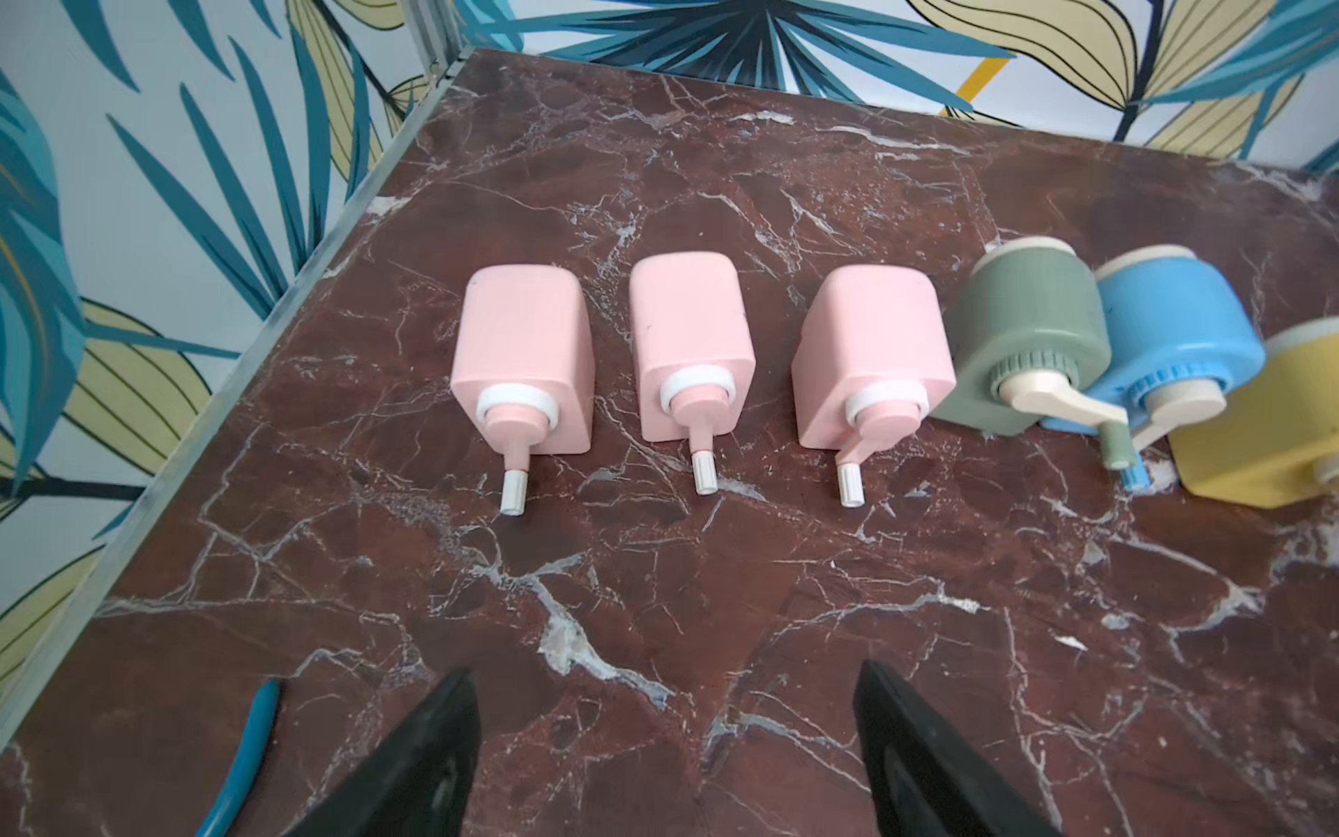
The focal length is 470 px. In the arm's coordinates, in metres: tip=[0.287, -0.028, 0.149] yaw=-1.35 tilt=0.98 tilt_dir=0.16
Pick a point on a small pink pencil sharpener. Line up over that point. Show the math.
Small pink pencil sharpener: pixel (523, 370)
Going straight down, the gripper lands at: (643, 690)
Gap right in the picture ~ -0.056 m
Gap up in the picture ~ 0.111 m
Picture right, in the arm's axes = (cos(yaw), sin(yaw)) = (cos(-1.35), sin(-1.35)) = (0.219, -0.976)
Picture up, in the arm's axes = (-sin(yaw), cos(yaw)) = (0.976, 0.219)
Move = gap right * picture right + gap up * picture up = -0.056 * (0.219, -0.976) + 0.111 * (0.976, 0.219) = (0.096, 0.079) m
New position = tip + move = (0.287, -0.028) + (0.096, 0.079) = (0.383, 0.051) m
Length of the move = sqrt(0.096**2 + 0.079**2) = 0.124 m
Lined up to begin with (within 0.02 m)? 0.124 >= 0.02, so no
